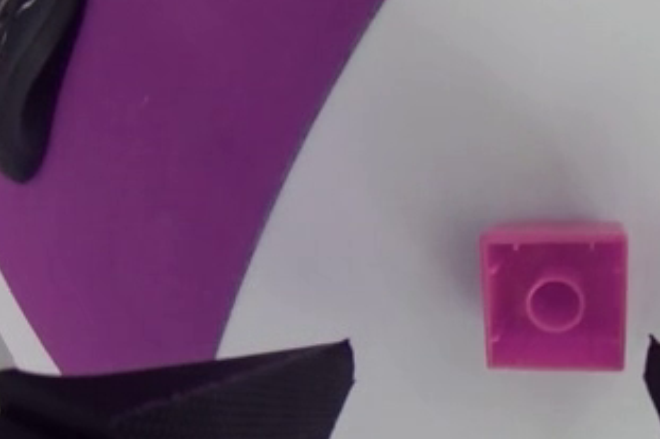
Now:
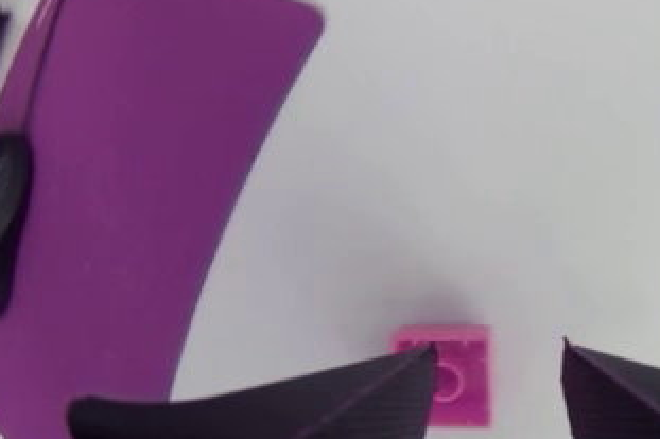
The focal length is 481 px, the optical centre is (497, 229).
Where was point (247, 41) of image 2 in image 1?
out of view
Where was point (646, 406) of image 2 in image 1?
on the gripper
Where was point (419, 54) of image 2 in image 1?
out of view
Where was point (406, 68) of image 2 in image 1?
out of view
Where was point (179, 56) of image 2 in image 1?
out of view
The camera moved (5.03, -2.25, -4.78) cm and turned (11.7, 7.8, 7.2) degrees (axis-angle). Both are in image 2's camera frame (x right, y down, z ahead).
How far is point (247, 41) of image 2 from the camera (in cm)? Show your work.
In image 1: out of view, so can't triangulate
Depth ≈ 17.7 cm
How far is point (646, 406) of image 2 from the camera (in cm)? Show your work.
In image 1: it moves with the camera, so can't triangulate
Depth ≈ 6.1 cm
